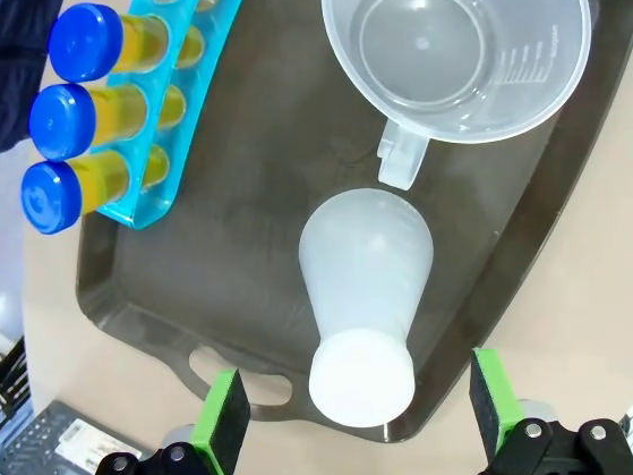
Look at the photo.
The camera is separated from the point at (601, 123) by 19.5cm.
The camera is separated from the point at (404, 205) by 24.8cm.
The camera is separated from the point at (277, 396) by 31.9cm.
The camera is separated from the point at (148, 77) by 18.9cm.
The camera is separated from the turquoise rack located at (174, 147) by 23.5cm.
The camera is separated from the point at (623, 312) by 26.5cm.
